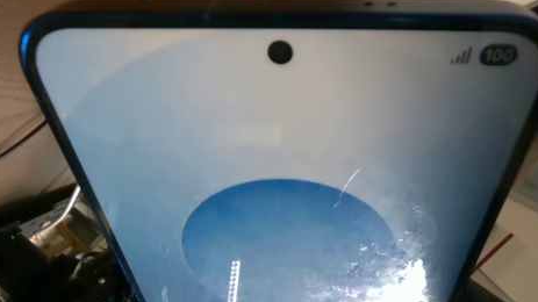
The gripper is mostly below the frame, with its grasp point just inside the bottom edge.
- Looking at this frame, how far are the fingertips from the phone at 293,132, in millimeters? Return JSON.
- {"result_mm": 53}
